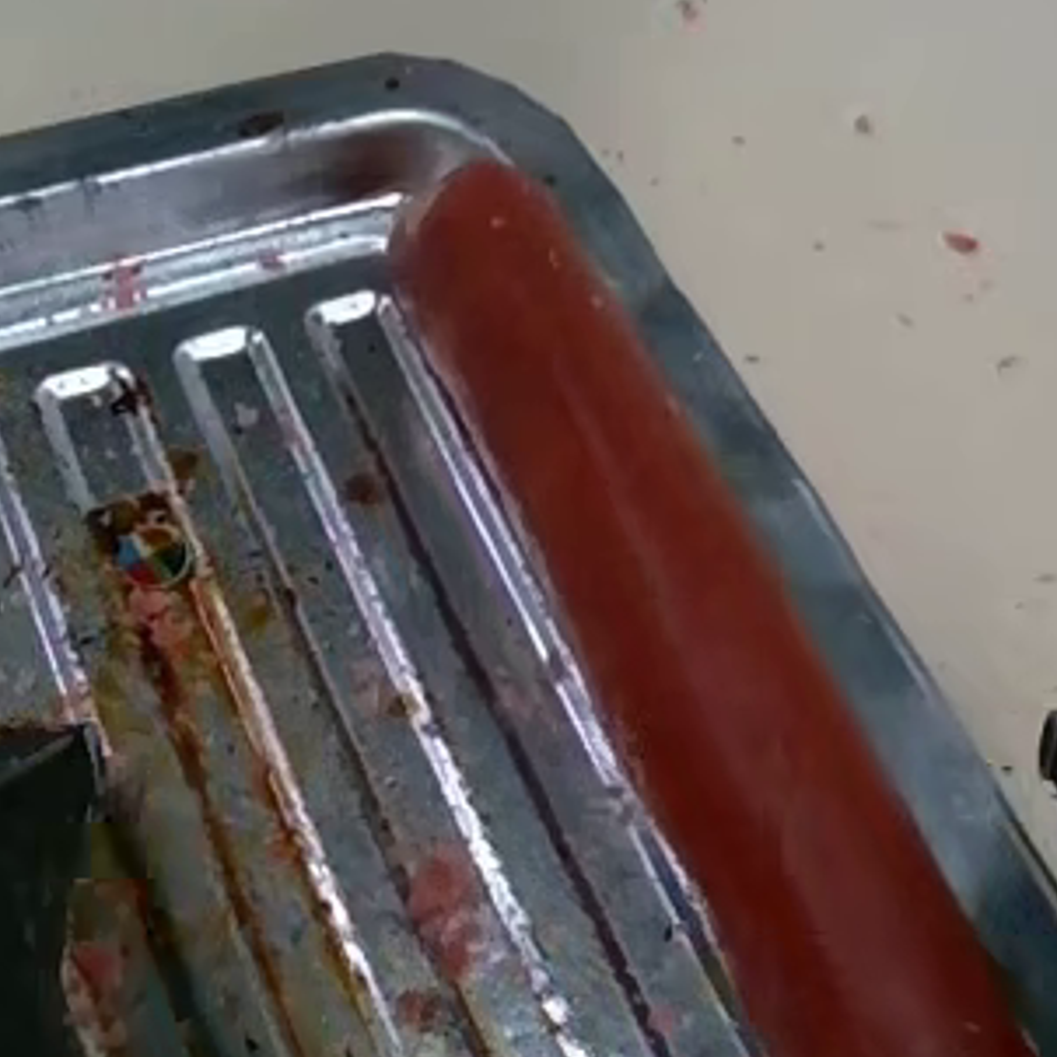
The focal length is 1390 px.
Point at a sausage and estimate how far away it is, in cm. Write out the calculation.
Position in the image: (701, 708)
Edges: (598, 712), (794, 603)
Size in the image = √((794 − 598)² + (712 − 603)²) = 224 px
Real size ≈ 1.8 cm
Distance = focal length × real size / size in the image = 1390 × 1.8 / 224 = 11.2 cm
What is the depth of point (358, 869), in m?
0.109
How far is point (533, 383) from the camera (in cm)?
11.9
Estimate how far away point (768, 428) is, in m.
0.129
